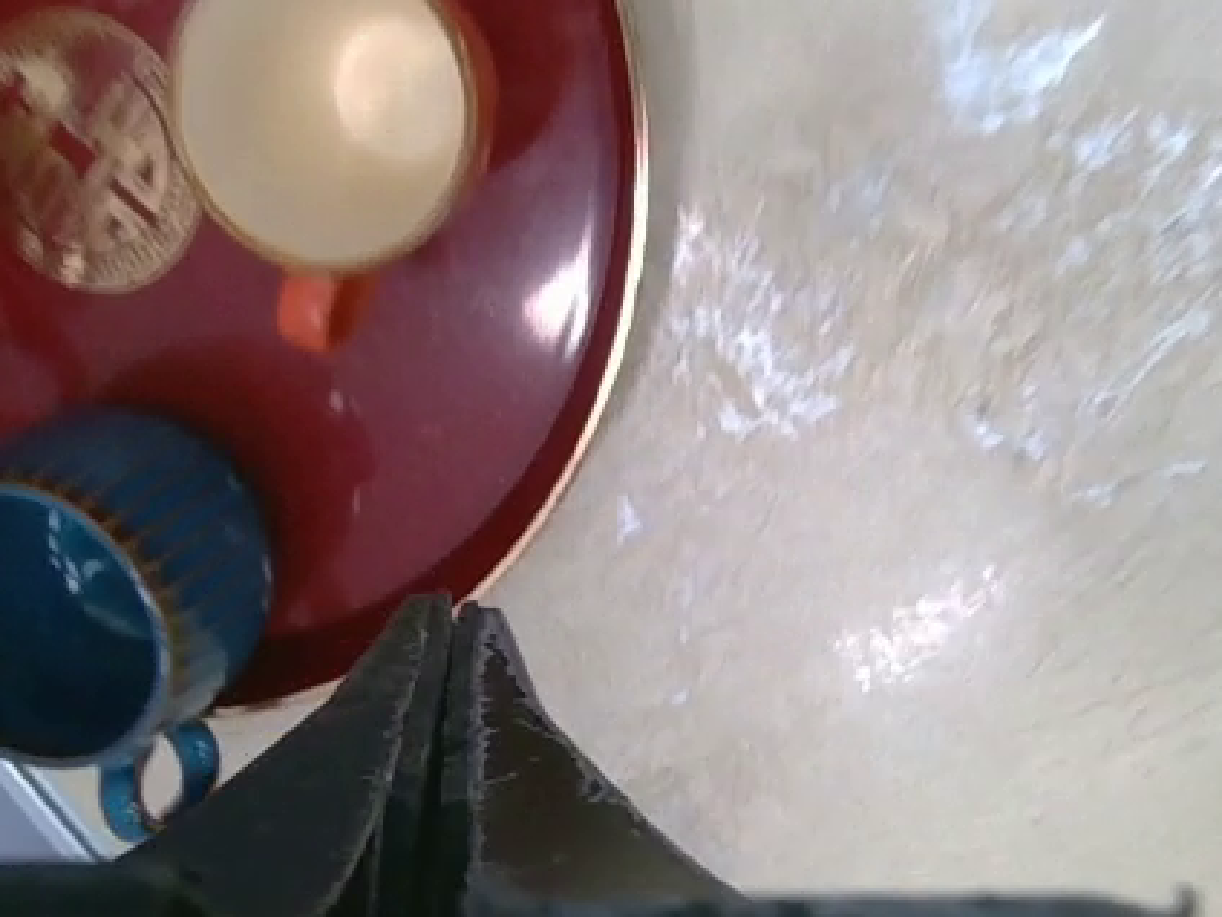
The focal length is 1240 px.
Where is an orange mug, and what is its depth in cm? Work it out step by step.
Pixel: (327, 50)
Endpoints: (184, 13), (439, 225)
Size in the image = √((439 − 184)² + (225 − 13)²) = 332 px
Actual size ≈ 6.3 cm
Distance = focal length × actual size ÷ size in the image = 1240 × 6.3 ÷ 332 = 23.5 cm
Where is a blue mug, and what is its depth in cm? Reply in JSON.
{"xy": [73, 670], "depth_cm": 33.2}
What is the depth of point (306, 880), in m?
0.069
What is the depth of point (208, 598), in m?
0.295
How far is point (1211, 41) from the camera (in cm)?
24.5
